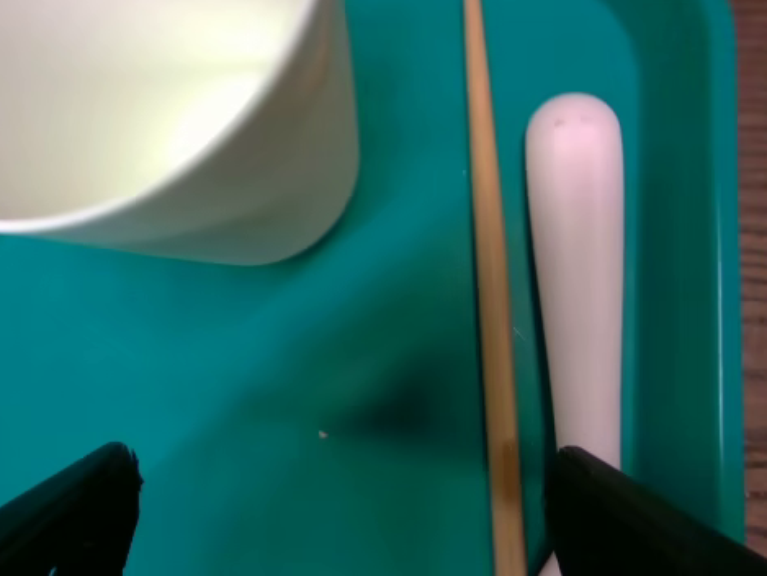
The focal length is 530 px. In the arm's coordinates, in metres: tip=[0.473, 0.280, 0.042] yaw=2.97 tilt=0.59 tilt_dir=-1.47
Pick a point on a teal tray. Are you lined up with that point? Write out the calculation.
Teal tray: pixel (30, 349)
Going straight down, the gripper lands at: (369, 439)
Offset right in the picture ≈ -0.103 m
Offset up in the picture ≈ 0.022 m
Picture right, in the arm's axes = (cos(yaw), sin(yaw)) = (cos(2.97), sin(2.97)) = (-0.985, 0.171)
Picture up, in the arm's axes = (-sin(yaw), cos(yaw)) = (-0.171, -0.985)
Move = offset right · picture right + offset up · picture up = -0.103 · (-0.985, 0.171) + 0.022 · (-0.171, -0.985) = (0.098, -0.039) m
Target = tip + move = (0.473, 0.280) + (0.098, -0.039) = (0.571, 0.241) m
Length of the move = √(0.098² + (-0.039)²) = 0.105 m
Lined up (within 0.02 m)? 0.105 ≥ 0.02, so no
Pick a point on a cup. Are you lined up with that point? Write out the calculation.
Cup: pixel (107, 117)
Going straight down, the gripper lands at: (369, 439)
Offset right in the picture ≈ -0.058 m
Offset up in the picture ≈ 0.075 m
Picture right, in the arm's axes = (cos(yaw), sin(yaw)) = (cos(2.97), sin(2.97)) = (-0.985, 0.171)
Picture up, in the arm's axes = (-sin(yaw), cos(yaw)) = (-0.171, -0.985)
Move = offset right · picture right + offset up · picture up = -0.058 · (-0.985, 0.171) + 0.075 · (-0.171, -0.985) = (0.044, -0.084) m
Target = tip + move = (0.473, 0.280) + (0.044, -0.084) = (0.517, 0.196) m
Length of the move = √(0.044² + (-0.084)²) = 0.095 m
Lined up (within 0.02 m)? 0.095 ≥ 0.02, so no
